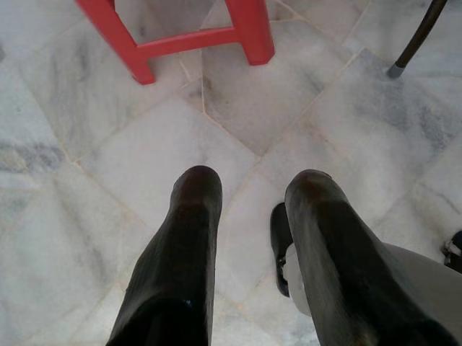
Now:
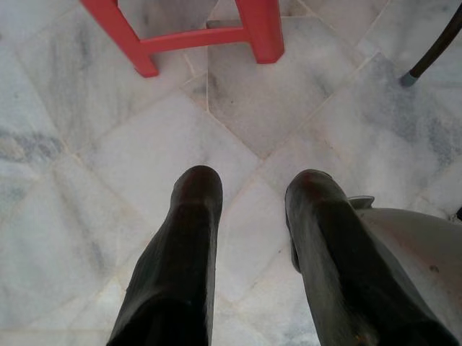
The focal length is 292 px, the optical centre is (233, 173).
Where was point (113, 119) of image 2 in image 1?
[113, 126]
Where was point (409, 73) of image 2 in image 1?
[395, 65]
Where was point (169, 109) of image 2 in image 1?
[166, 113]
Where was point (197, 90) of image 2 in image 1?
[193, 93]
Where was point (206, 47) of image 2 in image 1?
[200, 52]
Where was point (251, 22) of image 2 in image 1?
[241, 21]
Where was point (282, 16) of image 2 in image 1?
[271, 21]
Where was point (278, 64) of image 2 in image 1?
[269, 65]
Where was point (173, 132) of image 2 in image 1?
[171, 135]
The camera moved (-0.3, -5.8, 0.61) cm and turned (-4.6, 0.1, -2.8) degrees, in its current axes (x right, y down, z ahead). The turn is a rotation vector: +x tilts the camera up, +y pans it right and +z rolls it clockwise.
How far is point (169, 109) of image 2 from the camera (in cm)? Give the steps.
Match in image 1: (166, 113)
Lens distortion: small
Without the rotation = (166, 113) rotated by (4.6, -0.1, 2.8) degrees = (168, 85)
Disparity in y = 85 - 109 = -24 px
Pixels from centre = 85 - 173 = -88 px
Depth = (focal length · move down - pixels from centre · move ahead) / disparity = (292 · (-5.8) - (-88) · 0.61) / (-24) = (-1693.6 - (-53.68)) / (-24) = -1639.92 / (-24) = 68.3 cm
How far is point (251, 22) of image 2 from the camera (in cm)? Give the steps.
Match in image 1: (241, 21)
Lens distortion: small
Without the rotation = (241, 21) rotated by (4.6, -0.1, 2.8) degrees = (249, -10)
Disparity in y = -10 - 22 = -32 px
Pixels from centre = -10 - 173 = -183 px
Depth = (focal length · move down - pixels from centre · move ahead) / disparity = (292 · (-5.8) - (-183) · 0.61) / (-32) = (-1693.6 - (-111.63)) / (-32) = -1581.97 / (-32) = 49.4 cm
